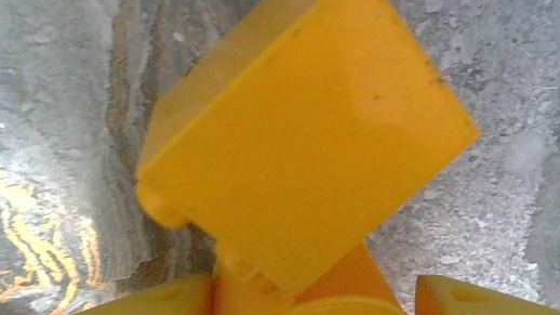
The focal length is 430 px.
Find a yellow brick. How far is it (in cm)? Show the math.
Position in the image: (310, 122)
Endpoints: (197, 223), (409, 32)
Size in the image = √((409 - 197)² + (223 - 32)²) = 285 px
Real size ≈ 3.8 cm
Distance = focal length × real size / size in the image = 430 × 3.8 / 285 = 5.7 cm
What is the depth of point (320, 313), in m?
0.069
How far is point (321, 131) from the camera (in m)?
0.057
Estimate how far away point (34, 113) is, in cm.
7.6
